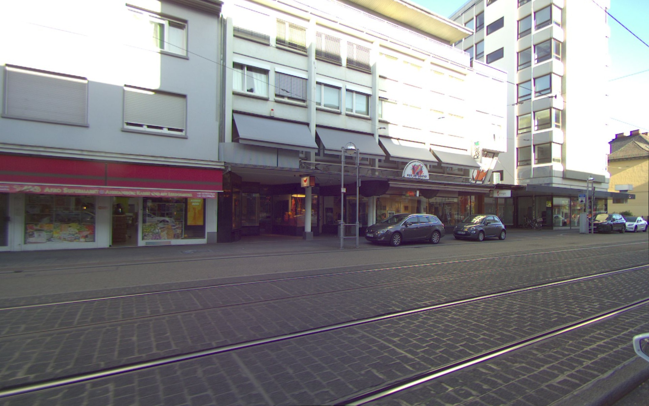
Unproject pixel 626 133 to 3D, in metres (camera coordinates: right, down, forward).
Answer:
(52.59, -12.20, 58.48)

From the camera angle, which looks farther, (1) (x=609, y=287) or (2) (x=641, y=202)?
(2) (x=641, y=202)

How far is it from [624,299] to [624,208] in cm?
5415

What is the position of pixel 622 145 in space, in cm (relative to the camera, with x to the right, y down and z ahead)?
(4220, -817, 4753)

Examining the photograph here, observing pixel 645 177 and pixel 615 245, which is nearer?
pixel 615 245

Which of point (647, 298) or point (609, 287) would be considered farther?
point (609, 287)

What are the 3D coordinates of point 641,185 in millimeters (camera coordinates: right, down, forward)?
(42314, -2615, 44765)

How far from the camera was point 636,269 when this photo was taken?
27.7 ft

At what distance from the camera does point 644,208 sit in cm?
4448

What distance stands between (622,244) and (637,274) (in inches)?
382

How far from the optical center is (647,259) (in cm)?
1036

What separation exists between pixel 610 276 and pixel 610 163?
52.7 metres

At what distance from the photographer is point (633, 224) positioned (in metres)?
31.1

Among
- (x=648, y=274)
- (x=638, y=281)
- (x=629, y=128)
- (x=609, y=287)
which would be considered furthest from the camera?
(x=629, y=128)

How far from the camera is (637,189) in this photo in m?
45.1

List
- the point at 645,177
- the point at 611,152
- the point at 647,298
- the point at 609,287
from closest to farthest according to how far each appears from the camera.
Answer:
the point at 647,298 → the point at 609,287 → the point at 645,177 → the point at 611,152

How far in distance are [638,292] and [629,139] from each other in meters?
69.0

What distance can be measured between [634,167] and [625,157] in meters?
1.78

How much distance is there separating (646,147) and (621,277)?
58.0 meters

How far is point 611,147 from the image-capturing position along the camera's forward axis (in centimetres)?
5871

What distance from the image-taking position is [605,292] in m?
6.10

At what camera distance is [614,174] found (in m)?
46.9

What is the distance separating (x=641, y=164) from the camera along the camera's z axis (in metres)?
44.8
